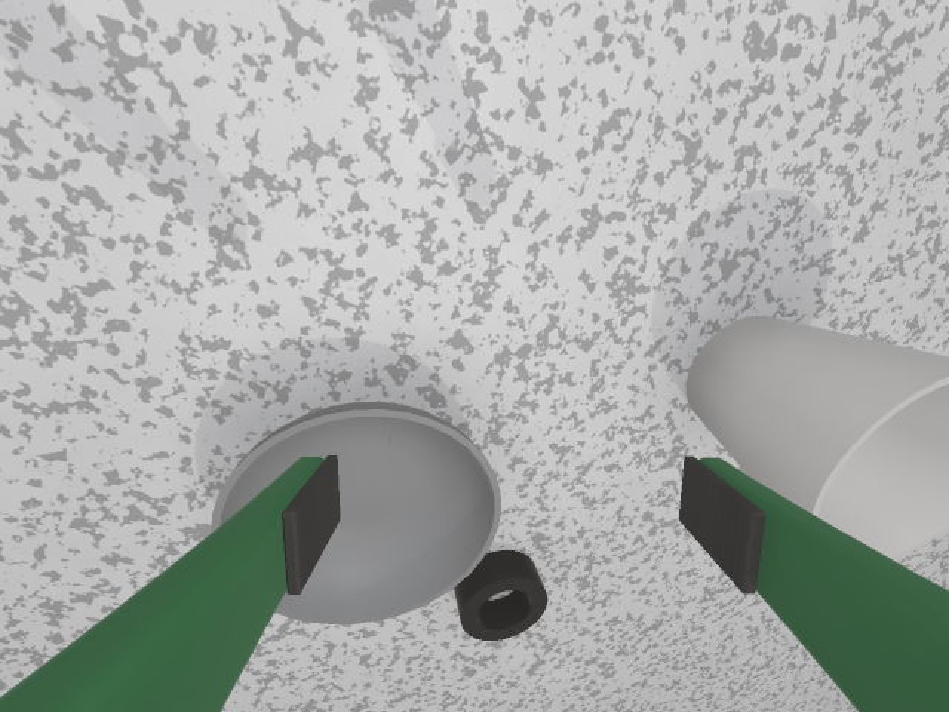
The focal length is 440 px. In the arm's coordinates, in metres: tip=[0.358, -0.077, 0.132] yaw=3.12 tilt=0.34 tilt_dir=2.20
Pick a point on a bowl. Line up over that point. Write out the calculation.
Bowl: pixel (387, 508)
Where the gripper would land: (444, 332)
Error right in the picture ≈ -0.031 m
Error up in the picture ≈ -0.089 m
Picture right, in the arm's axes = (cos(yaw), sin(yaw)) = (cos(3.12), sin(3.12)) = (-1.000, 0.022)
Picture up, in the arm's axes = (-sin(yaw), cos(yaw)) = (-0.022, -1.000)
Move = error right × picture right + error up × picture up = -0.031 × (-1.000, 0.022) + (-0.089) × (-0.022, -1.000) = (0.033, 0.088) m
New position = tip + move = (0.358, -0.077) + (0.033, 0.088) = (0.391, 0.011) m
Length of the move = √(0.033² + 0.088²) = 0.094 m
Lined up already (within 0.02 m)? 0.094 ≥ 0.02, so no
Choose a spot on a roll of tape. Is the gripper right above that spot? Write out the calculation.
Roll of tape: pixel (507, 607)
Where the gripper would land: (444, 332)
Error right in the picture ≈ 0.033 m
Error up in the picture ≈ -0.177 m
Picture right, in the arm's axes = (cos(yaw), sin(yaw)) = (cos(3.12), sin(3.12)) = (-1.000, 0.022)
Picture up, in the arm's axes = (-sin(yaw), cos(yaw)) = (-0.022, -1.000)
Move = error right × picture right + error up × picture up = 0.033 × (-1.000, 0.022) + (-0.177) × (-0.022, -1.000) = (-0.029, 0.178) m
New position = tip + move = (0.358, -0.077) + (-0.029, 0.178) = (0.329, 0.101) m
Length of the move = √((-0.029)² + 0.178²) = 0.180 m
Lined up (within 0.02 m)? 0.180 ≥ 0.02, so no
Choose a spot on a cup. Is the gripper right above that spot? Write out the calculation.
Cup: pixel (822, 414)
Where the gripper would land: (444, 332)
Error right in the picture ≈ 0.122 m
Error up in the picture ≈ -0.012 m
Picture right, in the arm's axes = (cos(yaw), sin(yaw)) = (cos(3.12), sin(3.12)) = (-1.000, 0.022)
Picture up, in the arm's axes = (-sin(yaw), cos(yaw)) = (-0.022, -1.000)
Move = error right × picture right + error up × picture up = 0.122 × (-1.000, 0.022) + (-0.012) × (-0.022, -1.000) = (-0.122, 0.015) m
New position = tip + move = (0.358, -0.077) + (-0.122, 0.015) = (0.236, -0.062) m
Length of the move = √((-0.122)² + 0.015²) = 0.123 m
Lined up (within 0.02 m)? 0.123 ≥ 0.02, so no
